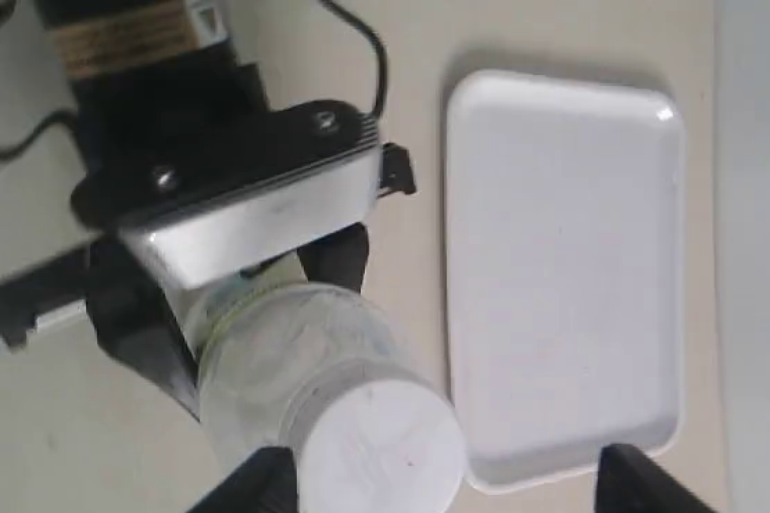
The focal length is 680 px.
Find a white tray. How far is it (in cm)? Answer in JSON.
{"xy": [565, 169], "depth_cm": 45.4}
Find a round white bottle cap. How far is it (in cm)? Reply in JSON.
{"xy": [380, 456], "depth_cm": 15.0}
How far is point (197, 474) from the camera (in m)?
0.354
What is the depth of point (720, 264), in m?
0.537
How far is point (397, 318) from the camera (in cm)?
40.3
